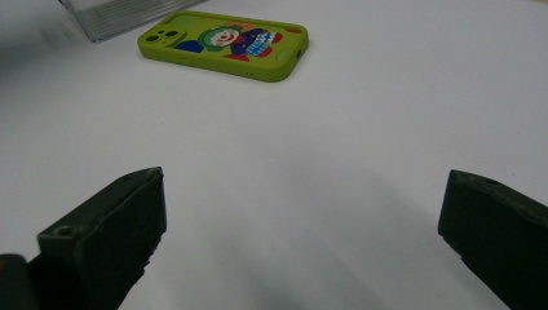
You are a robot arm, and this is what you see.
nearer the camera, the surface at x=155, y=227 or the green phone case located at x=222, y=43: the surface at x=155, y=227
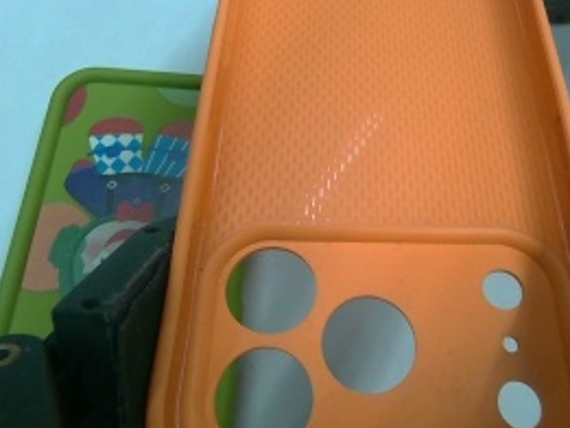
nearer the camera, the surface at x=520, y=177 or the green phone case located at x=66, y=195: the surface at x=520, y=177
